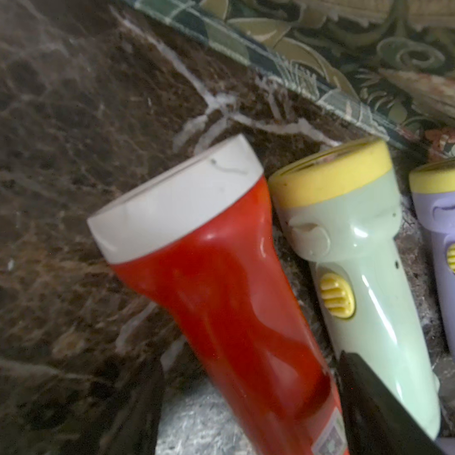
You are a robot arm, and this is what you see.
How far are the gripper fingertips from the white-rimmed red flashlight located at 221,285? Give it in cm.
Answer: It measures 4.1 cm.
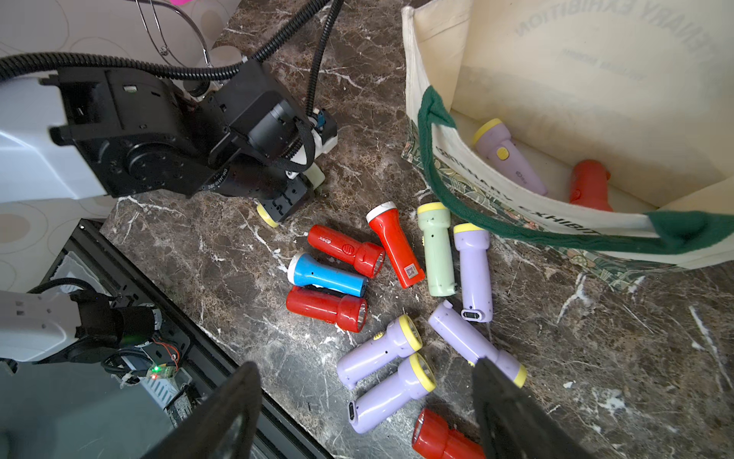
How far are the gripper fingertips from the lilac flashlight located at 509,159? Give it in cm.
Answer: It measures 35.1 cm.
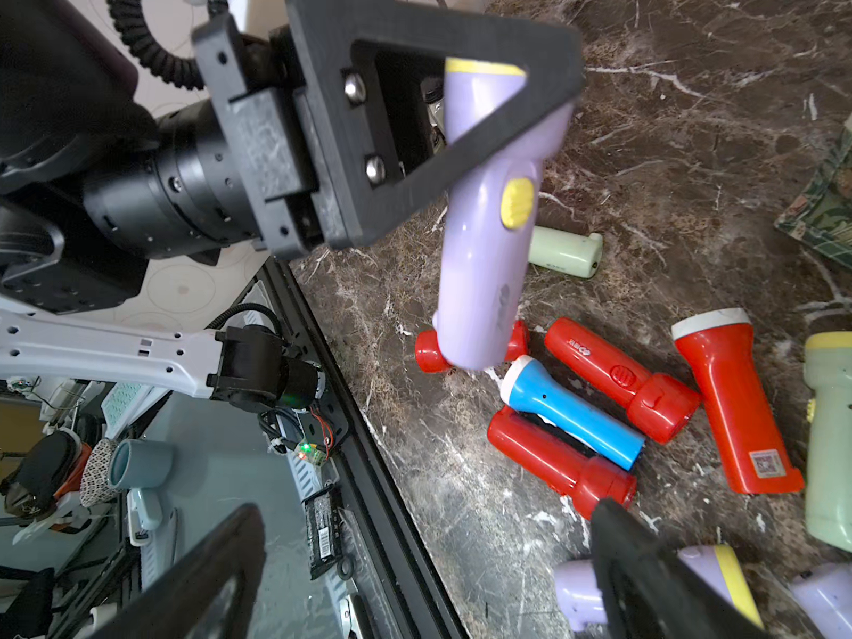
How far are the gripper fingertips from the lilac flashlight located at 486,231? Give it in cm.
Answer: It measures 9.3 cm.
